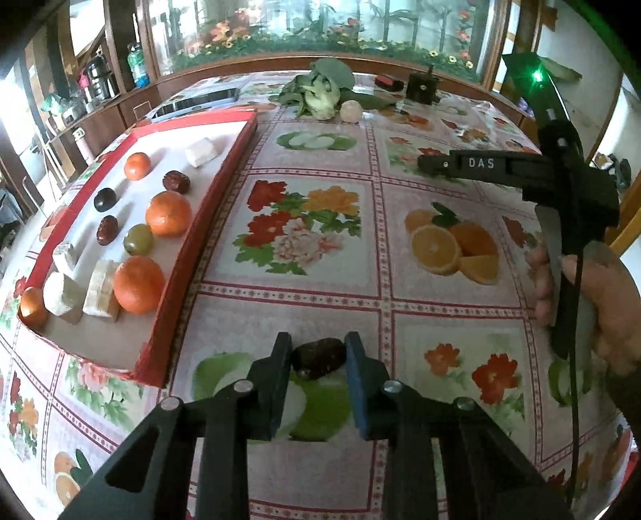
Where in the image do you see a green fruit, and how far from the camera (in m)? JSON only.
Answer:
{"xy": [138, 239], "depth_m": 0.144}

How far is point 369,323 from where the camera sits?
0.450 feet

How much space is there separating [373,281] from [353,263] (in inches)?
0.70

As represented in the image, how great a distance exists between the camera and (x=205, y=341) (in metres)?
0.128

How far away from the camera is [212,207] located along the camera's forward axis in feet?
0.532

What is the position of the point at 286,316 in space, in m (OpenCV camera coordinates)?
(-0.017, 0.023, 0.138)

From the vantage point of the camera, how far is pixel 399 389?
0.240ft

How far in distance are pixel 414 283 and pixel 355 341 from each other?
68 millimetres

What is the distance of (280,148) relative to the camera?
23.2 cm

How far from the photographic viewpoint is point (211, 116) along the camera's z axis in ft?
0.798

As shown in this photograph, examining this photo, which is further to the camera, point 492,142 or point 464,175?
point 492,142

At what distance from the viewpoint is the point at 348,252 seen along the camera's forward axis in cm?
16.3

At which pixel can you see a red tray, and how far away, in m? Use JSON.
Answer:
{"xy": [230, 160], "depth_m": 0.179}

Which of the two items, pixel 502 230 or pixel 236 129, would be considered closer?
pixel 502 230

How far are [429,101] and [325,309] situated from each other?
47.1 cm

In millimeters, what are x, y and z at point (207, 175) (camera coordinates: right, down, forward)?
(-104, -96, 206)

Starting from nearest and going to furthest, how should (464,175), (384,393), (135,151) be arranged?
(384,393) < (464,175) < (135,151)

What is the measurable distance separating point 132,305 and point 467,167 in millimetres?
226

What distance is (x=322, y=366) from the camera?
112mm

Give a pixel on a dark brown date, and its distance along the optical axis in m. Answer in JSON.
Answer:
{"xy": [319, 357], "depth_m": 0.111}
